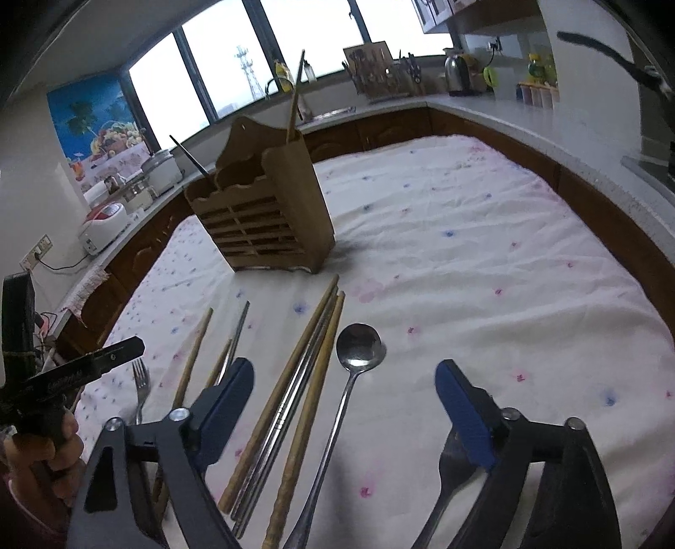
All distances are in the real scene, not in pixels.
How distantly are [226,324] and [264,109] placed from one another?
170.6 cm

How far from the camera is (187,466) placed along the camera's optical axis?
0.045 metres

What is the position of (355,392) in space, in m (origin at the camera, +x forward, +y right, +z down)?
(0.162, 0.009, 0.069)

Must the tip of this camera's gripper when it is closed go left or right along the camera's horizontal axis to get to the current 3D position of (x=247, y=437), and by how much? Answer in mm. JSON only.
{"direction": "left", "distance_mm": 69}

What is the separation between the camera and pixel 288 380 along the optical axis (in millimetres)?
182

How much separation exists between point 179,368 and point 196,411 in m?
0.202

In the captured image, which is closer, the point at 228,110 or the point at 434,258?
the point at 434,258

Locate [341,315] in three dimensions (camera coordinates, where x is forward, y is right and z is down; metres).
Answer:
(0.216, 0.000, 0.022)

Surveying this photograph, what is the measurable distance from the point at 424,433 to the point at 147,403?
0.878 feet

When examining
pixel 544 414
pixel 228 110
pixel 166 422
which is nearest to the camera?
pixel 166 422

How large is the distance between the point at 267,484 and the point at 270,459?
1.8cm

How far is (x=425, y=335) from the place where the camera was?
0.176 metres

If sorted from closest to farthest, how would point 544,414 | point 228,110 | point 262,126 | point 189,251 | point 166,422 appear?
point 166,422 < point 544,414 < point 262,126 < point 189,251 < point 228,110

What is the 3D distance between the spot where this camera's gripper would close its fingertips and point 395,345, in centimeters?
6.2

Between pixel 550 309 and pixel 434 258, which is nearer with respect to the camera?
pixel 550 309

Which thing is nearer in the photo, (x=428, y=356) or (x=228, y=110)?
(x=428, y=356)

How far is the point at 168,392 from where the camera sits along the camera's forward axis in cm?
20.2

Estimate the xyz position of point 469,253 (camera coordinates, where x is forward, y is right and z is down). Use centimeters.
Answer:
(21.9, 11.9, -3.3)

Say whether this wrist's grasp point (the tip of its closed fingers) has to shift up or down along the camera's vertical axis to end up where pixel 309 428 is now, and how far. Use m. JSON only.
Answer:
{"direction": "down", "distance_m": 0.054}

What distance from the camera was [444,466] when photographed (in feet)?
0.355

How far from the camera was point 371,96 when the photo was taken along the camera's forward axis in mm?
1164

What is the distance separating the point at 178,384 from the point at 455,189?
0.402m

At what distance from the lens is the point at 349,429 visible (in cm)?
14.4

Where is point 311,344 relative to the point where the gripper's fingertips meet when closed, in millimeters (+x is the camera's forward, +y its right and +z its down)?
(72, -24, 8)

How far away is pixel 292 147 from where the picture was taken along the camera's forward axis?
0.215 m

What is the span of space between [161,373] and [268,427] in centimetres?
16.2

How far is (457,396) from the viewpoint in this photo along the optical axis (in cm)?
8.4
